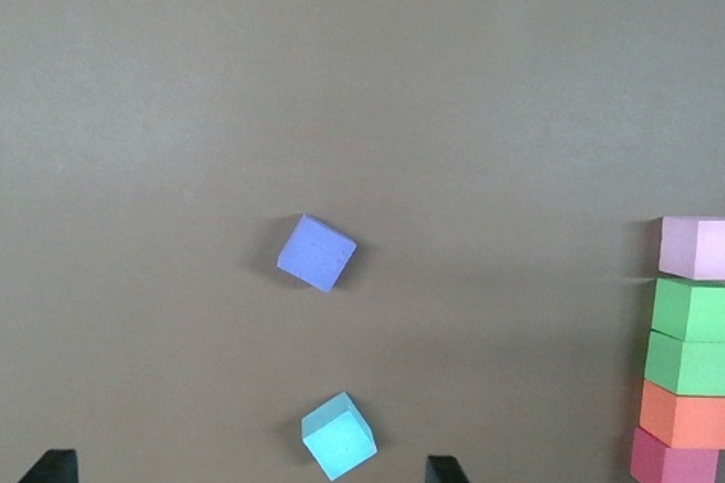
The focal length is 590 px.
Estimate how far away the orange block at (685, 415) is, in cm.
64.7
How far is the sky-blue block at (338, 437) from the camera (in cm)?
64.8
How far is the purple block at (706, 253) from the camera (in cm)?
61.9
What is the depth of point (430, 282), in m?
0.679
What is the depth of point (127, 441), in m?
0.706
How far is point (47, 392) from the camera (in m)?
0.697
